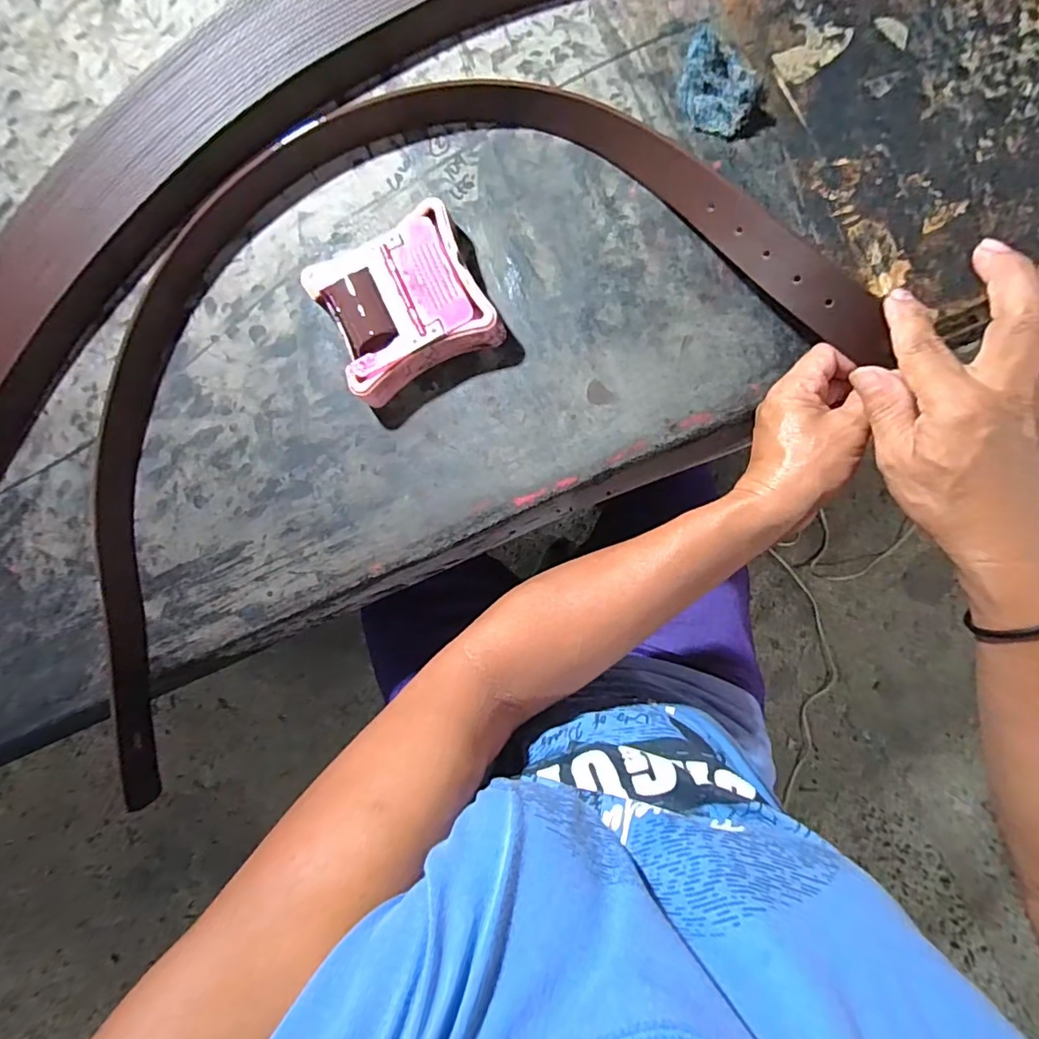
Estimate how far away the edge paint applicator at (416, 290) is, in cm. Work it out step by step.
Edge pixels: (348, 388), (497, 309)
Physical span ≈ 12.5 cm
Span in pixels = √((497 − 348)² + (388 − 309)²) = 169 px
Focal length ≈ 530 px
Depth = focal length × physical span / span in pixels = 530 × 12.5 / 169 = 39.2 cm
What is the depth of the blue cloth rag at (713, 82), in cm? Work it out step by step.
Edge pixels: (683, 59), (748, 121)
Physical span ≈ 6.3 cm
Span in pixels = √((748 − 683)² + (121 − 59)²) = 90 px
Depth = focal length × physical span / span in pixels = 530 × 6.3 / 90 = 37.1 cm
